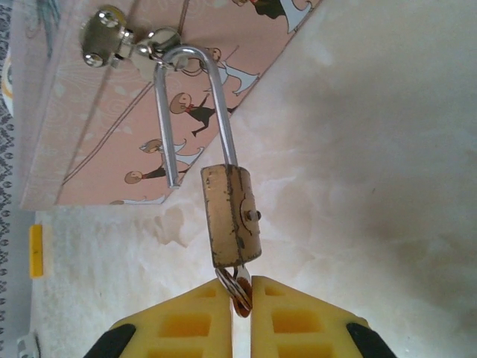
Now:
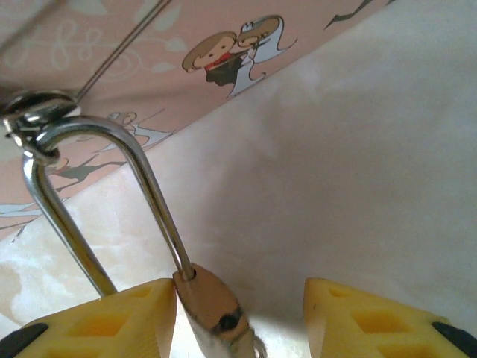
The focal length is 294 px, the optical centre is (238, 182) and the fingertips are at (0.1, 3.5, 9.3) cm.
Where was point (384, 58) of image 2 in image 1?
out of view
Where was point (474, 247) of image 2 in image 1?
out of view
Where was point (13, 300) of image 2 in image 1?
[179, 230]
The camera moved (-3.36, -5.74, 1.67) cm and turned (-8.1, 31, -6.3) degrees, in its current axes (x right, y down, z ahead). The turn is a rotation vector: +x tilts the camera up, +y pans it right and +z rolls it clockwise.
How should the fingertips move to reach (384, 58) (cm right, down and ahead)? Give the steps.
Same point in image 1: out of view, so can't triangulate
Depth by eye ≈ 9.0 cm
Right of the camera = (x - centre x) × depth / focal length = (384 - 238) × 9.0 / 294 = 4.5 cm
Down from the camera = (y - centre y) × depth / focal length = (58 - 182) × 9.0 / 294 = -3.8 cm
From the fingertips = (right, down, depth) - fingertips = (4.5, -3.8, 9.0) - (0.1, 3.5, 9.3) = (4.4, -7.3, -0.3) cm
Would closing now pinch that exact spot? no
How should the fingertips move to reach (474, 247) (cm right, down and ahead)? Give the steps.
Same point in image 1: out of view, so can't triangulate
Depth by eye ≈ 8.5 cm
Right of the camera = (x - centre x) × depth / focal length = (474 - 238) × 8.5 / 294 = 6.8 cm
Down from the camera = (y - centre y) × depth / focal length = (247 - 182) × 8.5 / 294 = 1.9 cm
From the fingertips = (right, down, depth) - fingertips = (6.8, 1.9, 8.5) - (0.1, 3.5, 9.3) = (6.7, -1.6, -0.8) cm
Would closing now pinch that exact spot? no
